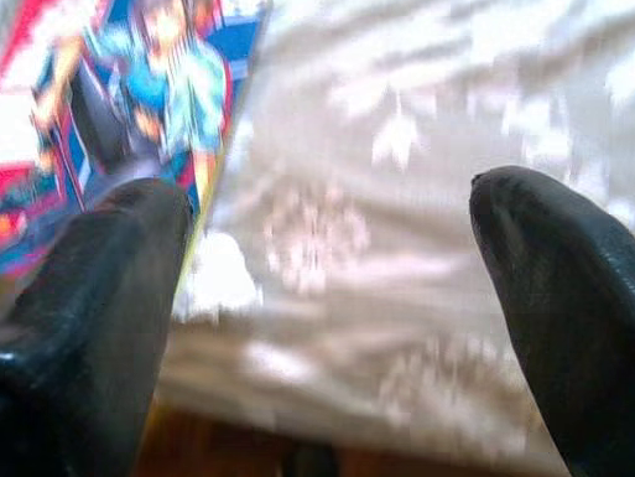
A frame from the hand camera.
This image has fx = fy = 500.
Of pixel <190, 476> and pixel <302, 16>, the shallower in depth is pixel <302, 16>.
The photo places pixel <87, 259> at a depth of 0.063 m.
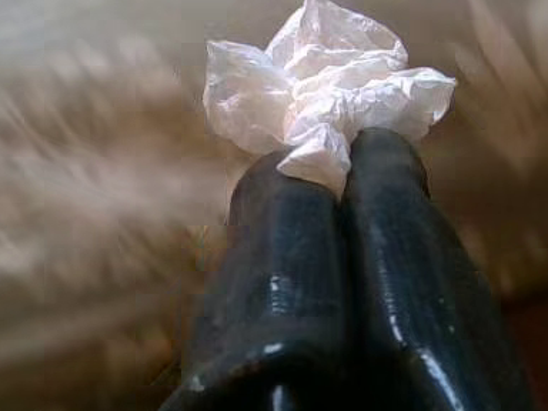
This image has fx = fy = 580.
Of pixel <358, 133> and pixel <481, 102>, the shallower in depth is pixel <358, 133>.
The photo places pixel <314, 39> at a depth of 0.127 m.
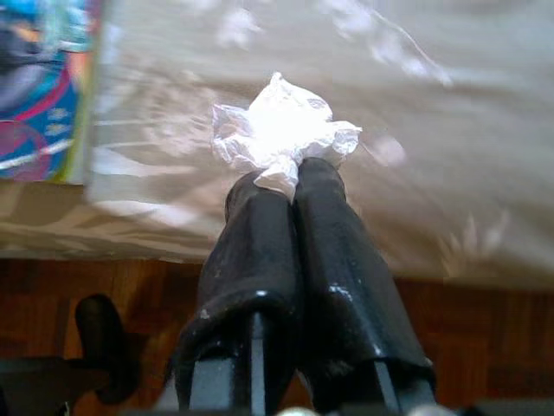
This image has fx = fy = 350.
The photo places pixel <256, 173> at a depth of 0.084 m.
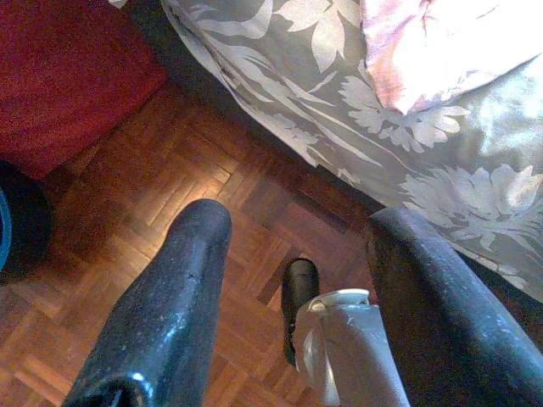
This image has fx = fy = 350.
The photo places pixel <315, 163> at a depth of 0.517 m.
